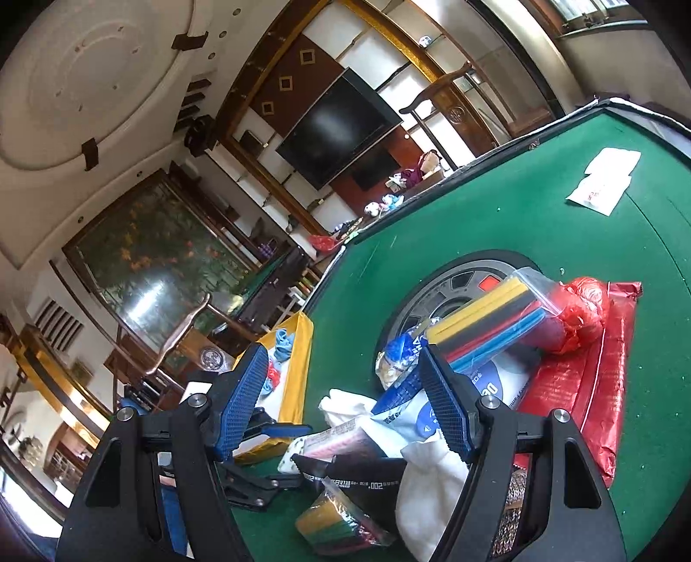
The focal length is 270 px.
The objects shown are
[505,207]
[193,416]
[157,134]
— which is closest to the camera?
[193,416]

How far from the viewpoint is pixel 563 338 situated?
0.13 metres

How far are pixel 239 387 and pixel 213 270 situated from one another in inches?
141.29

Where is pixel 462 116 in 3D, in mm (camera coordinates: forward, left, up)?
(1018, -563, 786)

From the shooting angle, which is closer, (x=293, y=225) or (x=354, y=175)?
(x=354, y=175)

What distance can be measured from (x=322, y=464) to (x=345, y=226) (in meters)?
2.97

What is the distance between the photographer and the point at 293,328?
1.884ft

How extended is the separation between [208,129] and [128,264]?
6.442 feet

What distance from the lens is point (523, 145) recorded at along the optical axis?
1.442ft

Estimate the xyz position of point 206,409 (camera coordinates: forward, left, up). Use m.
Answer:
(0.068, 0.043, -0.040)

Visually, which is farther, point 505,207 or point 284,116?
point 284,116

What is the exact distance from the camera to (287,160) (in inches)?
106.57

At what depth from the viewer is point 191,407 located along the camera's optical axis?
6.6 centimetres

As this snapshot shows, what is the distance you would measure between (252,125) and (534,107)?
2.90 m

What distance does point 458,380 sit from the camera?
86 millimetres

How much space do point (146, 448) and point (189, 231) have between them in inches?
148.51

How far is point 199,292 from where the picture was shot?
3008 mm

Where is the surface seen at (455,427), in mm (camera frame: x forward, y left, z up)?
(71, -35, -46)

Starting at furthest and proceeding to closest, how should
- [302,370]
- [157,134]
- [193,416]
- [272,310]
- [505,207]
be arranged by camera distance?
[157,134] > [272,310] > [302,370] > [505,207] > [193,416]

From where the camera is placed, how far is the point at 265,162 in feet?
9.63

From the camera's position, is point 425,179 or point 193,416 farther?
point 425,179

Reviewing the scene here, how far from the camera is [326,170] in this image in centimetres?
264.2

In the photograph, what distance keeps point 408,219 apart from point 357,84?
194.6cm
